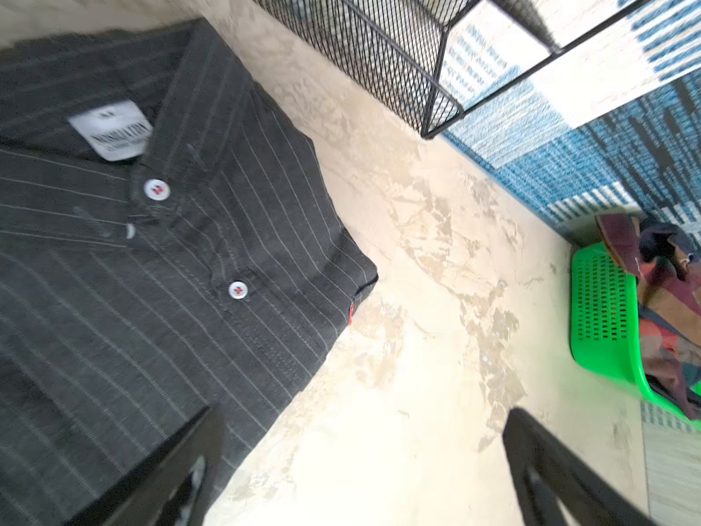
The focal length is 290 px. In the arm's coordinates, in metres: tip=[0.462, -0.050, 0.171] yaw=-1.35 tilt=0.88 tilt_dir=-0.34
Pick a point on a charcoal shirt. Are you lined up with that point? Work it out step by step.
Charcoal shirt: at (142, 296)
Going straight down, the gripper lands at: (260, 379)
Error right in the image ≈ -0.069 m
Error up in the image ≈ 0.046 m
Image right, in the arm's axes = (cos(yaw), sin(yaw)) = (cos(-1.35), sin(-1.35)) = (0.219, -0.976)
Image up, in the arm's axes = (-sin(yaw), cos(yaw)) = (0.976, 0.219)
Move = error right · image right + error up · image up = -0.069 · (0.219, -0.976) + 0.046 · (0.976, 0.219) = (0.030, 0.077) m
Target = tip + move = (0.462, -0.050) + (0.030, 0.077) = (0.492, 0.027) m
Length of the move = √(0.030² + 0.077²) = 0.083 m
Lined up (within 0.02 m)? 0.083 ≥ 0.02, so no
